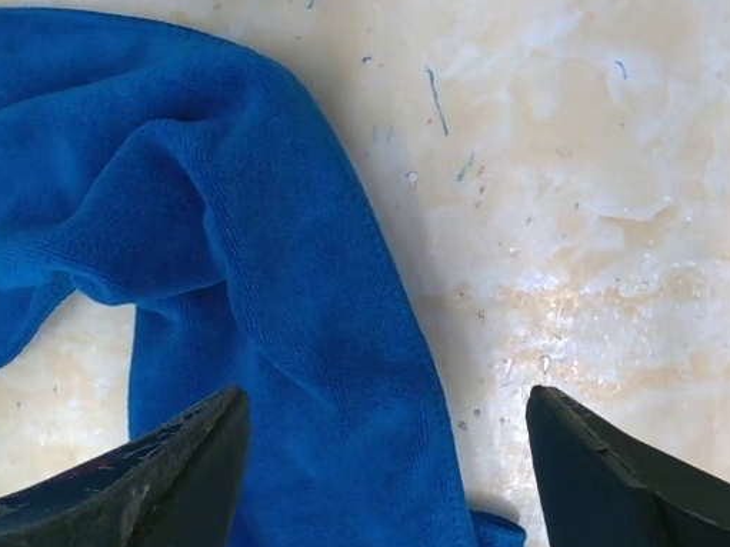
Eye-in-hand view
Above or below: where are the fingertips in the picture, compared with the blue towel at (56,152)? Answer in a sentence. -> In the picture, the fingertips are below the blue towel at (56,152).
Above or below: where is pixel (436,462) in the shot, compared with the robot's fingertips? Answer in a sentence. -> In the shot, pixel (436,462) is below the robot's fingertips.
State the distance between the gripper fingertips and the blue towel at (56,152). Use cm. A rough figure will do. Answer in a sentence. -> The fingertips are 15 cm from the blue towel.
